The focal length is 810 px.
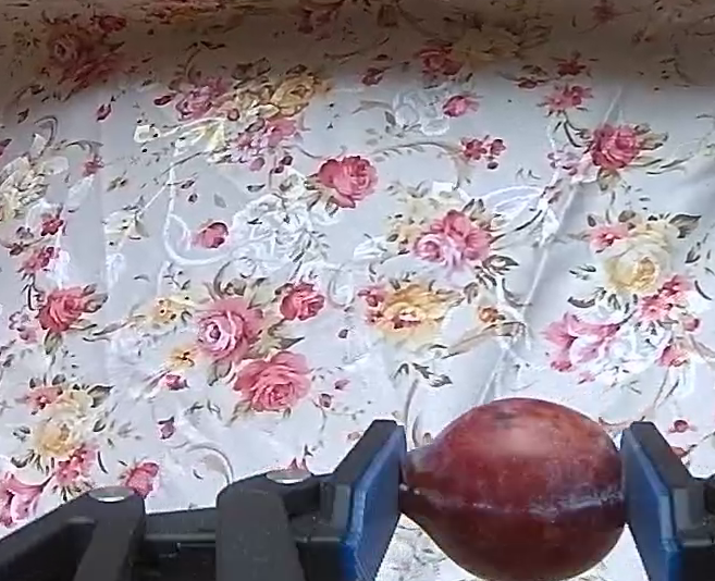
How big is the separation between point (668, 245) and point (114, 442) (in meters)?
0.23

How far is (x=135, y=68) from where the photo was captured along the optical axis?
38.8 cm

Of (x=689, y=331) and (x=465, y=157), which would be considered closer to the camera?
(x=689, y=331)

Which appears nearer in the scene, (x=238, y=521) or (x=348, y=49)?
(x=238, y=521)

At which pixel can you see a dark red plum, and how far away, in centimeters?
(512, 489), 12.8 centimeters

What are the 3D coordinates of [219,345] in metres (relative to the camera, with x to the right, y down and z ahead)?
(-0.054, 0.021, 0.313)

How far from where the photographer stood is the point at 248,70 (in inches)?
14.52

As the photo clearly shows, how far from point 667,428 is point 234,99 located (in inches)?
9.21

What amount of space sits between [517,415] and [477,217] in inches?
7.06

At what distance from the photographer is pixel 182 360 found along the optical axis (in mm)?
314

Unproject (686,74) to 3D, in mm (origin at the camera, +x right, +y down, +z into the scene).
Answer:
(136, -91, 313)

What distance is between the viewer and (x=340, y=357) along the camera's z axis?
0.976 ft

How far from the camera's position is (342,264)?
31.3cm

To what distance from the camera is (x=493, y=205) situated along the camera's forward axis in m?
0.31

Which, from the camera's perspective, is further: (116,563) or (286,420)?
(286,420)

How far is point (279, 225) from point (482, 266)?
85mm

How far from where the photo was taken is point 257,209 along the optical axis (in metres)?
0.33

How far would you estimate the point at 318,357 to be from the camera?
0.30m
